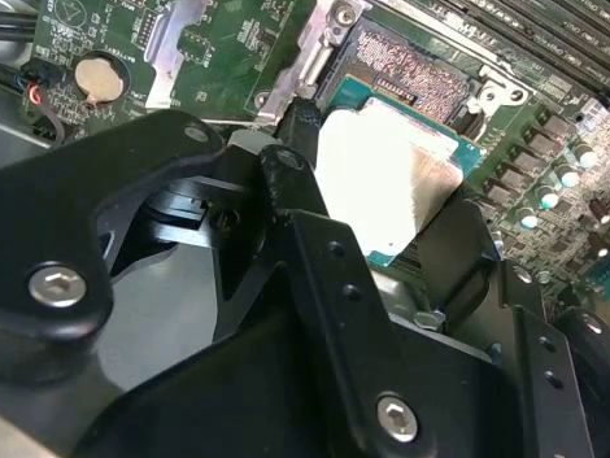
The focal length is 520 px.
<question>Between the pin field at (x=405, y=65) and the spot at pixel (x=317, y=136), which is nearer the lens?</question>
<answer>The spot at pixel (x=317, y=136).</answer>
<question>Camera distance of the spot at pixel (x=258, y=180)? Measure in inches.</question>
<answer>4.2in.</answer>
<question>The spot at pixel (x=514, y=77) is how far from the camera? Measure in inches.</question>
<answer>8.2in.</answer>
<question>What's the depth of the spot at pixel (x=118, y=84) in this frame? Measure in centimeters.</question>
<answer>22.0cm.</answer>
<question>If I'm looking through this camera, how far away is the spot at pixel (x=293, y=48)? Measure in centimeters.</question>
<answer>21.0cm.</answer>
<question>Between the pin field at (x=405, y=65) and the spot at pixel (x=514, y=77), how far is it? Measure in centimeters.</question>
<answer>4.7cm.</answer>
